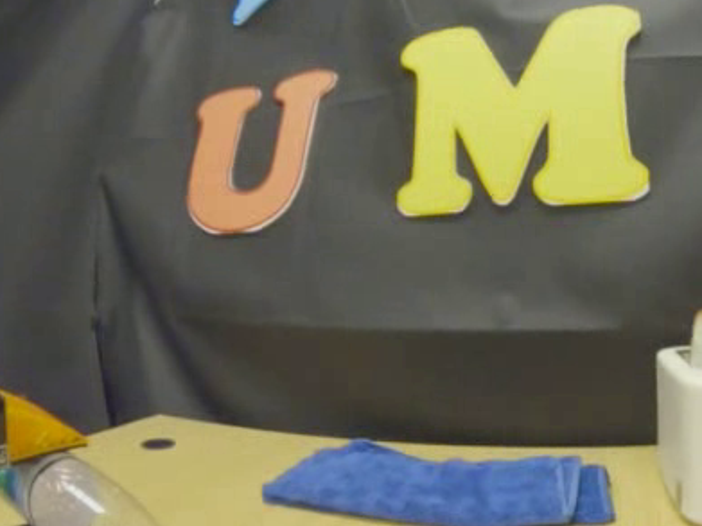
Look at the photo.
The point at (532,298) appears at a camera distance of 0.69m.
Comparing how far the point at (250,284) and the point at (370,282) are from the camera, the farther is the point at (250,284).
From the viewpoint of this photo, the point at (263,383) is 0.94m away.
The point at (352,275) sits 0.85m from the camera.
